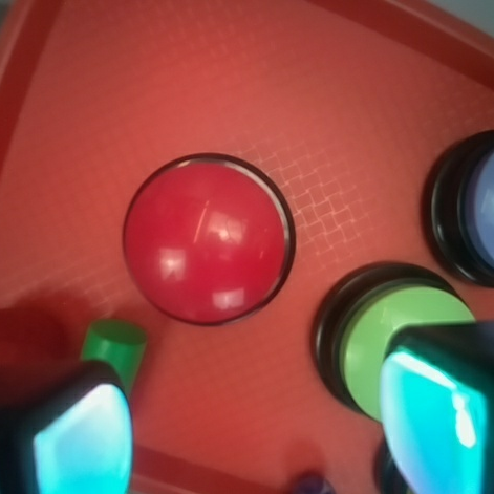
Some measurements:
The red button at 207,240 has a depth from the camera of 15 cm.
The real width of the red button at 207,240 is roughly 8 cm.
